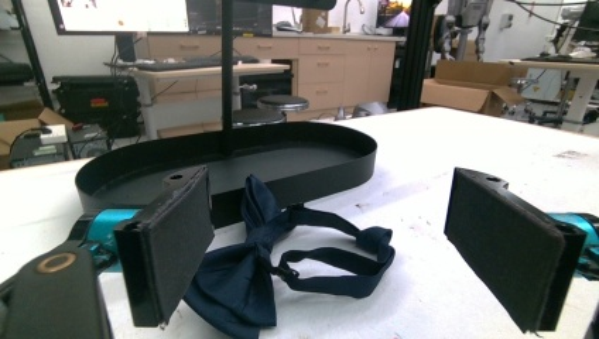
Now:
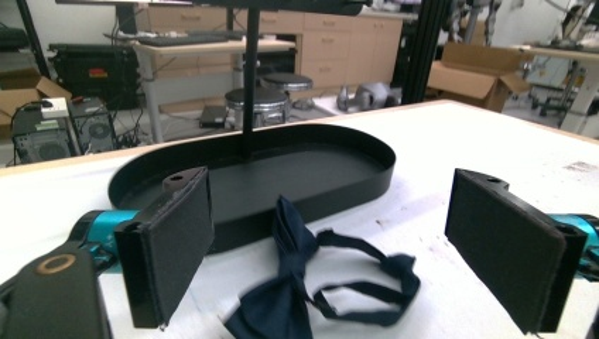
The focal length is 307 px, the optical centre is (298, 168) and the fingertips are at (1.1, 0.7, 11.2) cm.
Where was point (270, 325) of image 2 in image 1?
[226, 290]
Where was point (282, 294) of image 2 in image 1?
[243, 262]
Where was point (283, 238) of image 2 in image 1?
[250, 212]
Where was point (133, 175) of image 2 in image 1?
[108, 171]
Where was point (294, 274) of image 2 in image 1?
[258, 244]
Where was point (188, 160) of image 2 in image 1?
[169, 157]
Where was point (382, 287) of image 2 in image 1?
[352, 254]
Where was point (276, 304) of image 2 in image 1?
[235, 272]
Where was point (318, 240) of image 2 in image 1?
[288, 215]
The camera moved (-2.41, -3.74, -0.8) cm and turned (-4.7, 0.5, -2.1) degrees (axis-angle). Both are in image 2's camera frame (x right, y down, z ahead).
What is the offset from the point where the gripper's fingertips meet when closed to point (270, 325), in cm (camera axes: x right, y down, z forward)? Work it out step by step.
Same point in image 1: (226, 290)
Lens distortion: small
Without the rotation = (226, 290) rotated by (4.7, -0.5, 2.1) degrees = (221, 259)
Parallax in y = 259 - 325 = -66 px
Pixels from centre = 259 - 168 = 91 px
Depth = (focal length * move down - pixels from centre * move ahead) / parallax = (307 * (-3.74) - 91 * (-0.8)) / (-66) = (-1148.18 - (-72.8)) / (-66) = -1075.38 / (-66) = 16.3 cm
Right of the camera = (x - centre x) * depth / focal length = (270 - 298) * 16.3 / 307 = -1.5 cm
Down from the camera = (y - centre y) * depth / focal length = (325 - 168) * 16.3 / 307 = 8.3 cm
From the fingertips = (right, down, depth) - fingertips = (-1.5, 8.3, 16.3) - (1.1, 0.7, 11.2) = (-2.6, 7.6, 5.1) cm
Is that point where the fingertips would close? no
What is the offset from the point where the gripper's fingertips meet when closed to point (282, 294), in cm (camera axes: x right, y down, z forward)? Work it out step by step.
Same point in image 1: (243, 262)
Lens distortion: small
Without the rotation = (243, 262) rotated by (4.7, -0.5, 2.1) degrees = (239, 233)
Parallax in y = 233 - 294 = -61 px
Pixels from centre = 233 - 168 = 65 px
Depth = (focal length * move down - pixels from centre * move ahead) / parallax = (307 * (-3.74) - 65 * (-0.8)) / (-61) = (-1148.18 - (-52)) / (-61) = -1096.18 / (-61) = 18.0 cm
Right of the camera = (x - centre x) * depth / focal length = (282 - 298) * 18.0 / 307 = -0.9 cm
Down from the camera = (y - centre y) * depth / focal length = (294 - 168) * 18.0 / 307 = 7.4 cm
From the fingertips = (right, down, depth) - fingertips = (-0.9, 7.4, 18.0) - (1.1, 0.7, 11.2) = (-2.0, 6.7, 6.8) cm
Is that point where the fingertips would close? no
